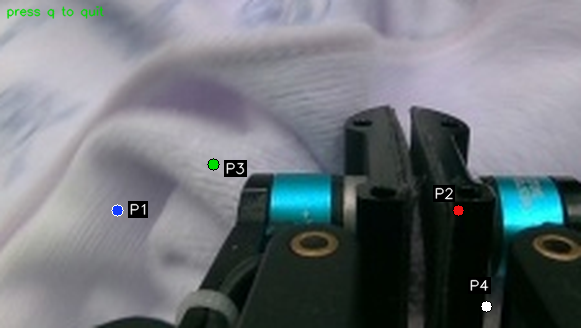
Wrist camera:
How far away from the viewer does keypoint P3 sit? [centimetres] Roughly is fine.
About 11 centimeters

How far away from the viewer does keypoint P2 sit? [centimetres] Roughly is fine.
About 8 centimeters

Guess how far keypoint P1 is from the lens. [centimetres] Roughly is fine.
About 13 centimeters

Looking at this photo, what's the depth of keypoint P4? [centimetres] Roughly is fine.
About 8 centimeters

